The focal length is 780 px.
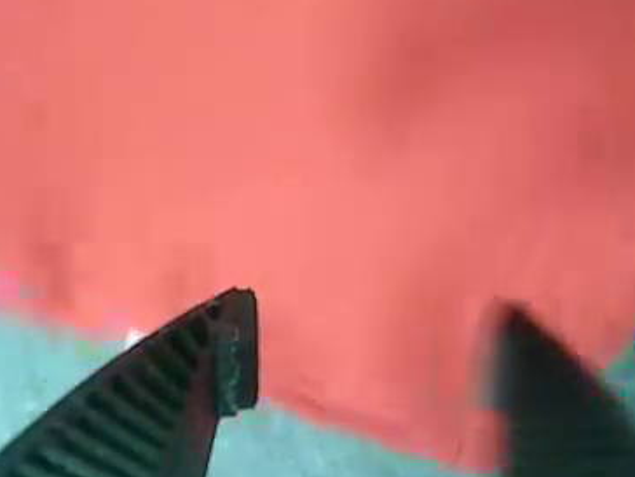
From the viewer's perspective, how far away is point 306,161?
180 millimetres

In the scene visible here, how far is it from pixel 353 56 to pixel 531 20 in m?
0.04

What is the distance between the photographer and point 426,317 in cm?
19.4

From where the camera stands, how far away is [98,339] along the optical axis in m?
0.21

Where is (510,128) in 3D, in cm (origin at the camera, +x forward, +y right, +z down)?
(17.3, 4.3, -2.4)

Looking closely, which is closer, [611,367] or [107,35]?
[107,35]

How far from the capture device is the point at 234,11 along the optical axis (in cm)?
16.3

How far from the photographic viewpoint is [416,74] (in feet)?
0.55

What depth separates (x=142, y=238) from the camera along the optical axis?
0.626 ft

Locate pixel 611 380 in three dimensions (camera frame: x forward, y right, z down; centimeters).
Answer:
(21.1, 7.7, 3.7)

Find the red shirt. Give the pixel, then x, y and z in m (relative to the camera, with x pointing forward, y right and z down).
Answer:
(318,30), at (0.164, 0.000, -0.044)

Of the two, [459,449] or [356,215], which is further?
[459,449]

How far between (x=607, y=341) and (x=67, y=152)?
5.56 inches

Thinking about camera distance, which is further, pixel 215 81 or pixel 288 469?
pixel 288 469

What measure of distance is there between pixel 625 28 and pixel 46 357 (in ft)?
0.53

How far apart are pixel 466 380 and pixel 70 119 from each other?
0.389 ft

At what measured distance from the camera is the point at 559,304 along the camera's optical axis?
18.9 cm

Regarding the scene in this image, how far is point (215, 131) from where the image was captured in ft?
0.58
